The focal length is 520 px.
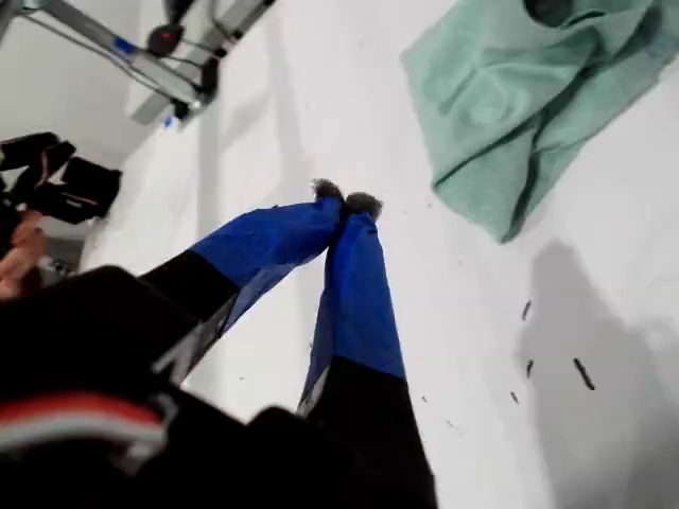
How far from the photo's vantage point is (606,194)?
26.1 centimetres

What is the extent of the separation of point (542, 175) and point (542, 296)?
67 millimetres

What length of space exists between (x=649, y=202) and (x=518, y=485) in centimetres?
14.9

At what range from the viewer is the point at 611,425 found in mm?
234

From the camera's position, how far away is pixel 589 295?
255mm

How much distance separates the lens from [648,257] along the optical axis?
9.52 inches

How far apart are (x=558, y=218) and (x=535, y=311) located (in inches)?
1.98

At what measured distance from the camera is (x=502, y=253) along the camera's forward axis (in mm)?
292

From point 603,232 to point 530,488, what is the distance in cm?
12.8

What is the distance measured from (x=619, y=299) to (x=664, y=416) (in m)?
0.05

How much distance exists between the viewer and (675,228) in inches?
9.32

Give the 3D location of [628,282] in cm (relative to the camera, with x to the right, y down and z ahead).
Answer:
(13.6, 1.3, 24.5)

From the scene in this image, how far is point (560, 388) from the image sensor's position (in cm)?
25.2

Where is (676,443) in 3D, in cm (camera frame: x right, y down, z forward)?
(14.1, 7.8, 21.7)

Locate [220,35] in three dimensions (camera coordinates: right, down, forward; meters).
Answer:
(-0.150, -0.284, 0.679)

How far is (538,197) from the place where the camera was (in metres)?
0.28

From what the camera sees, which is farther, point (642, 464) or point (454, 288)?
point (454, 288)

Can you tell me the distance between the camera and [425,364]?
1.007 feet

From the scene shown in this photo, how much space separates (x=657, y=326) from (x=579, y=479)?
7.7 cm
